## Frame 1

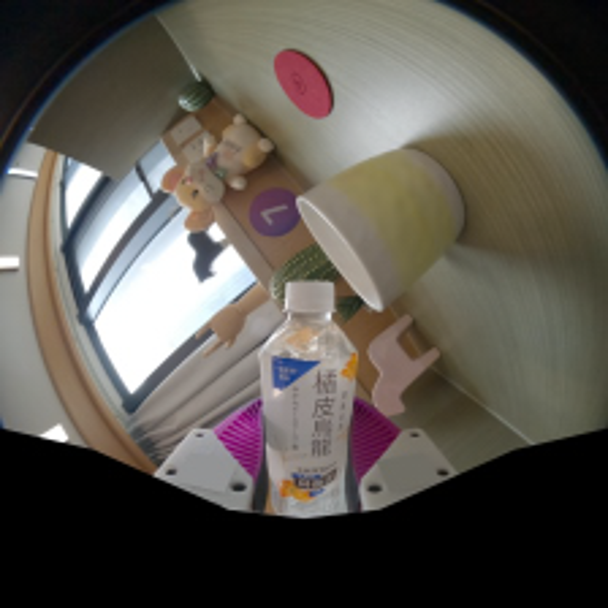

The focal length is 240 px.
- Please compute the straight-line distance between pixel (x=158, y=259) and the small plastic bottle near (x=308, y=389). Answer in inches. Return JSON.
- {"answer_in": 56.5}
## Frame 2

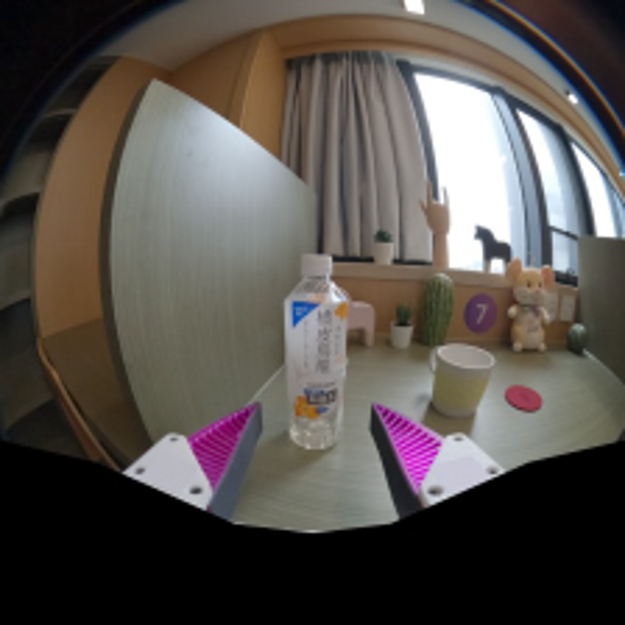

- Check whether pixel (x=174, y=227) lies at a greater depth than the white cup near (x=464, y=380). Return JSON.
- {"answer": false}
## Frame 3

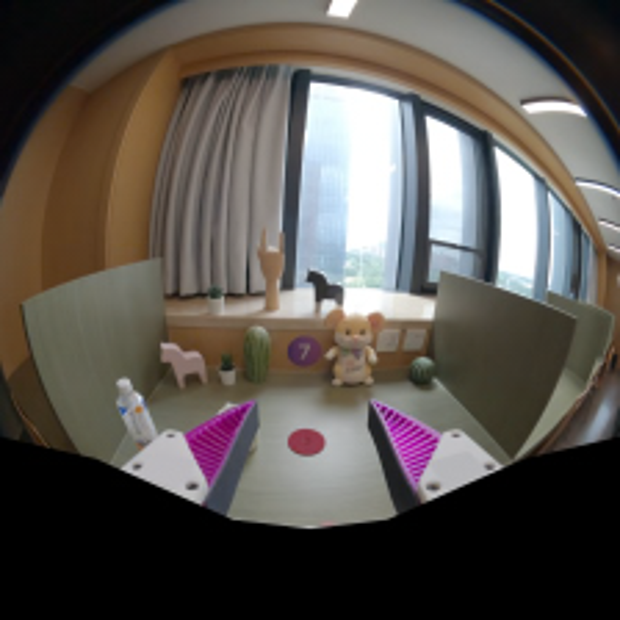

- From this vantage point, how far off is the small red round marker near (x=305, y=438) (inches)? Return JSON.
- {"answer_in": 21.1}
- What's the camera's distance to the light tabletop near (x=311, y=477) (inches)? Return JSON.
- {"answer_in": 16.5}
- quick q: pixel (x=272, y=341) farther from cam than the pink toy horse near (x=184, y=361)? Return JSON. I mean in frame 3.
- {"answer": true}
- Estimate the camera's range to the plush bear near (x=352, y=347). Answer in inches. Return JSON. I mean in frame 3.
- {"answer_in": 29.4}
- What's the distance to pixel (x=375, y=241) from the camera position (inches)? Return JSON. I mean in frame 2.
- {"answer_in": 25.9}
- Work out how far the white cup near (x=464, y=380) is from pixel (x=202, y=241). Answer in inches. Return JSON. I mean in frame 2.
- {"answer_in": 14.2}
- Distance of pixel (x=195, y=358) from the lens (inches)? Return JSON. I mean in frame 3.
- {"answer_in": 26.9}
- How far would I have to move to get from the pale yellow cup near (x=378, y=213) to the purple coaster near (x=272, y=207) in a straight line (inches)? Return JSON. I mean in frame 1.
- {"answer_in": 17.4}
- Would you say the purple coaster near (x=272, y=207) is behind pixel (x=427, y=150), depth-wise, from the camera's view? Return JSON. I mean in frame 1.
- {"answer": true}
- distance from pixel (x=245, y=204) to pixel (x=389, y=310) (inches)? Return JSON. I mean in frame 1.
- {"answer_in": 16.2}
